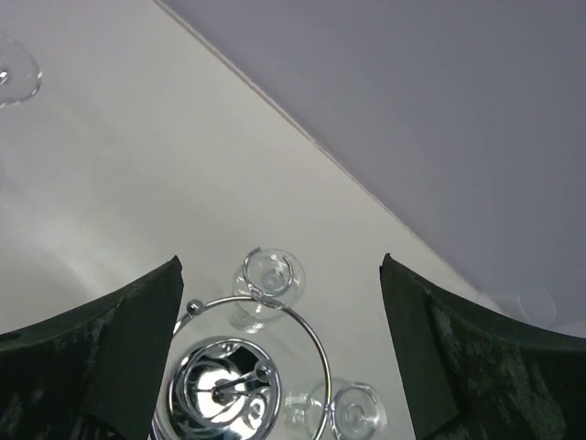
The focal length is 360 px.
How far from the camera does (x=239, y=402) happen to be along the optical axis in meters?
0.477

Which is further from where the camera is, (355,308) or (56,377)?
(355,308)

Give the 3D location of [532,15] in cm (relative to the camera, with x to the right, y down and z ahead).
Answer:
(26.8, -23.4, 40.3)

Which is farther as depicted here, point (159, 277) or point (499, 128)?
point (499, 128)

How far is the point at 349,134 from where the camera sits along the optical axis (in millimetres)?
674

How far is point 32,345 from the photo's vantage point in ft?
0.230

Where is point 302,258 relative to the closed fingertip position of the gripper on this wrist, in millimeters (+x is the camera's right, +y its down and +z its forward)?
(18, 43, 461)

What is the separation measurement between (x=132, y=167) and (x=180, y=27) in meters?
0.364

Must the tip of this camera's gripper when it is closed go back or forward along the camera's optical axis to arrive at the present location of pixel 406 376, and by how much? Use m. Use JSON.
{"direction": "back", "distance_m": 0.031}

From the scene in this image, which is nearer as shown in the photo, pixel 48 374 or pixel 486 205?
pixel 48 374

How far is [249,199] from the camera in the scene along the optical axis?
62.6 centimetres

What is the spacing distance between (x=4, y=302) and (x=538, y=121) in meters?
0.724

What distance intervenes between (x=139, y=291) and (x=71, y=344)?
35mm

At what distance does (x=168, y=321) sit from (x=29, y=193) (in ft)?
1.686

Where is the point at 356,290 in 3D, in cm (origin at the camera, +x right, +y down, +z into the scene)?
(10.5, 11.7, 61.8)

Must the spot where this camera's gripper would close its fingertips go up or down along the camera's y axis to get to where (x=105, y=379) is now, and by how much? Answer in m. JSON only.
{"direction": "down", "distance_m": 0.020}

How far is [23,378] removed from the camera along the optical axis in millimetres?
63

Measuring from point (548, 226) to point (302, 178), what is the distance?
40.8 centimetres

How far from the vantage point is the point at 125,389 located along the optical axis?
10.0 cm

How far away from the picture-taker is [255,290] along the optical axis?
31.8cm

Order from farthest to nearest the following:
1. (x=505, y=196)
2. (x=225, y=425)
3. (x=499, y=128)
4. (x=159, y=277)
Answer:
(x=505, y=196) → (x=499, y=128) → (x=225, y=425) → (x=159, y=277)

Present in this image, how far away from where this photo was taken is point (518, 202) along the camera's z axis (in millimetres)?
547

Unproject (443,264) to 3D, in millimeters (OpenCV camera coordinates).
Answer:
(291, 83, 704)

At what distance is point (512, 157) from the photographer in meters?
0.512

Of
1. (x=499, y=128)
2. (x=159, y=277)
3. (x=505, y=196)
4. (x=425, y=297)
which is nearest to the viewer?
(x=425, y=297)

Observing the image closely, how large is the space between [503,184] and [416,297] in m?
0.527

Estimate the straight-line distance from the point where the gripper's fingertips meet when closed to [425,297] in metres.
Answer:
0.064
